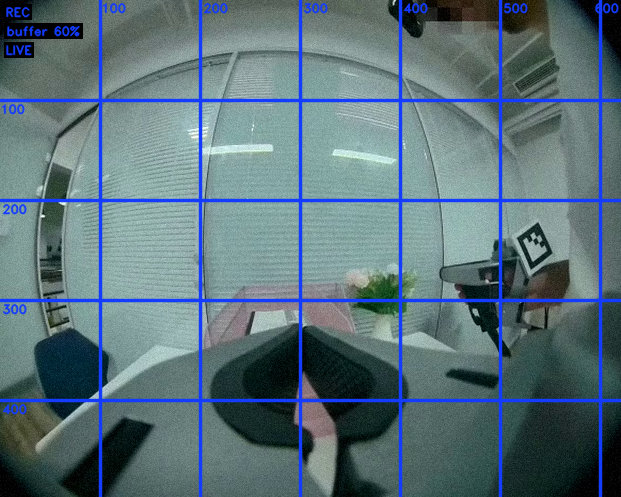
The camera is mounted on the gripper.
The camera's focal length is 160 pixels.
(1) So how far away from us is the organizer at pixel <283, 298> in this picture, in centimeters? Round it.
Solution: 52
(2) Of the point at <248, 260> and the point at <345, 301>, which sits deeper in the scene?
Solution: point at <248, 260>
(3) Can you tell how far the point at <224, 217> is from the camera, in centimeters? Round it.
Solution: 54
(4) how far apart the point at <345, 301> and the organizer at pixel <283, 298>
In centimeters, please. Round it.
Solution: 20
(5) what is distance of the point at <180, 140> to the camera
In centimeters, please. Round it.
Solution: 52
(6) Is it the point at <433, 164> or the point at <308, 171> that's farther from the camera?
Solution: point at <433, 164>
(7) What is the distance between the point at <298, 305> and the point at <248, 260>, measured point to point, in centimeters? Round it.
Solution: 24
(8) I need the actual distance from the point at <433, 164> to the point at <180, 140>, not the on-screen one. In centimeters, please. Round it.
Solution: 130
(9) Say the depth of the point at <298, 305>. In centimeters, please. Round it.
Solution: 52
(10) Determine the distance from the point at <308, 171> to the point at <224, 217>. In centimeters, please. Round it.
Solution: 37
